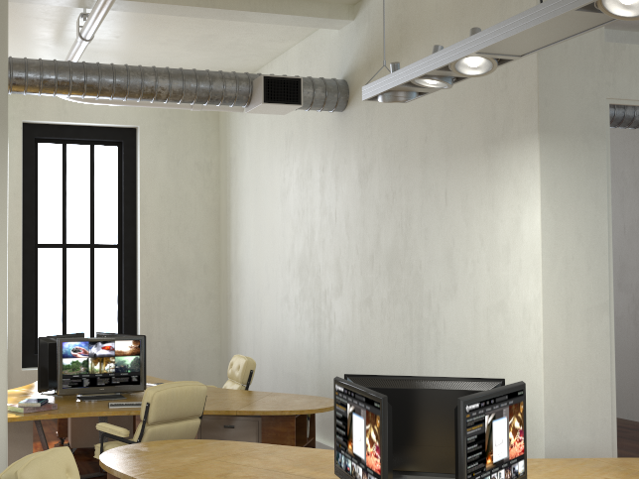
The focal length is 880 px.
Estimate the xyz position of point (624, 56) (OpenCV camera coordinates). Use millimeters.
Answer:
(2065, -1257, 6411)

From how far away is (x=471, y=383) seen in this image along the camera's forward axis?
15.0 ft

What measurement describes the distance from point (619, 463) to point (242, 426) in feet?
10.4

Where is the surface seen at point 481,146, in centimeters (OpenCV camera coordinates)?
(117, -68, 668)

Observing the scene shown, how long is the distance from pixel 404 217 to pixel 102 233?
13.3 metres

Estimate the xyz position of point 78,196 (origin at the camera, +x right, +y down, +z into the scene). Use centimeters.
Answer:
(-545, -98, 1946)

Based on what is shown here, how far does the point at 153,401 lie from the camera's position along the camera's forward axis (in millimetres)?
6373

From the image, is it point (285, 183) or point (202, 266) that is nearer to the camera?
point (285, 183)

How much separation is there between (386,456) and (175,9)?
543 centimetres

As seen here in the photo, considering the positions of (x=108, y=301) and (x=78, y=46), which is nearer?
(x=78, y=46)

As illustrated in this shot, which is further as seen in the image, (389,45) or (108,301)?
(108,301)

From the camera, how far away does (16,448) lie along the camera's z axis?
6931 millimetres

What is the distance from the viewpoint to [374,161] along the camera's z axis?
8.19 meters

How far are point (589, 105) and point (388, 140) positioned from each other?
207 centimetres

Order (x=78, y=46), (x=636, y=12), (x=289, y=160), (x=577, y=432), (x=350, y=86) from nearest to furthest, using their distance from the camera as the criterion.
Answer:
(x=636, y=12) → (x=577, y=432) → (x=78, y=46) → (x=350, y=86) → (x=289, y=160)

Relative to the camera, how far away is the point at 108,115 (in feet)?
38.7

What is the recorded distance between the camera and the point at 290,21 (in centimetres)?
854

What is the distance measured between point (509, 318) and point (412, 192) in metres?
1.64

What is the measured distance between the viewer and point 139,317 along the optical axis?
1185 centimetres

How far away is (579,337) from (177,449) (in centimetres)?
279

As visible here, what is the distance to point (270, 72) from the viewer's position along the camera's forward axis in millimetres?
10632

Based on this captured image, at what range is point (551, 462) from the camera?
17.2ft

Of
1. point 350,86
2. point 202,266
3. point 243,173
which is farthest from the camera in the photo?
point 202,266
